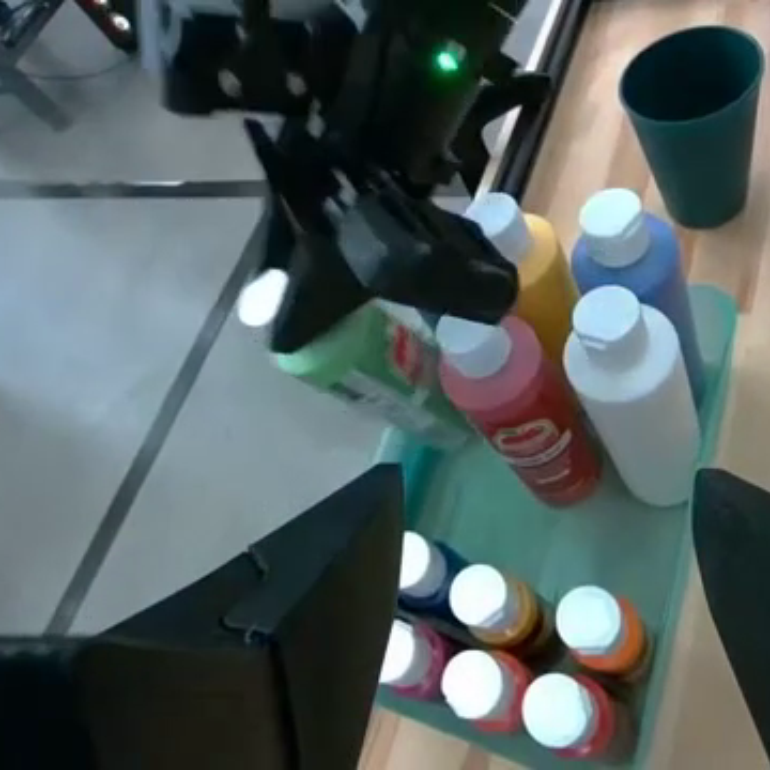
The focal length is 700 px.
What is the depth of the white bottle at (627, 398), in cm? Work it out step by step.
Physical size ≈ 4.8 cm
Opposite edges: (584, 409), (690, 383)
Size in pixels = sqrt((690 - 584)^2 + (409 - 383)^2) = 109 px
Distance from the camera = focal length * physical size / size in pixels = 700 * 4.8 / 109 = 30.8 cm
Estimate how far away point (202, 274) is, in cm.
206.3
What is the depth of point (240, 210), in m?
2.145
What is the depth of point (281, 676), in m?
0.060
